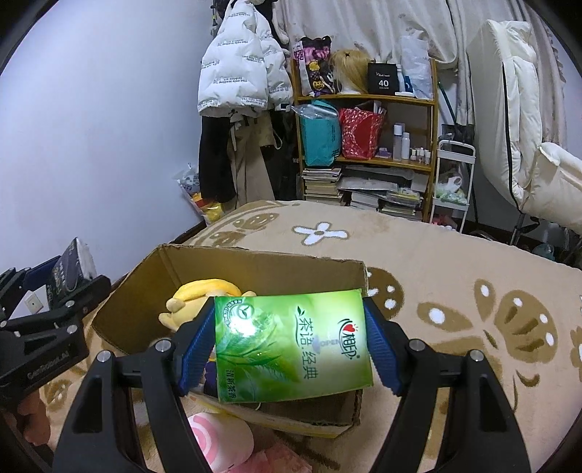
Input: Depth of pixel (275, 216) from the viewer?
Output: 559 millimeters
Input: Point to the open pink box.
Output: not visible
Input: Is there a green tissue pack in this image? Answer yes or no.
Output: yes
Input: Give the depth of the open cardboard box at (254, 265) relative to the camera.
Output: 231 millimeters
Input: What distance is there between pixel (444, 276) and pixel (142, 329)?
Output: 453 millimeters
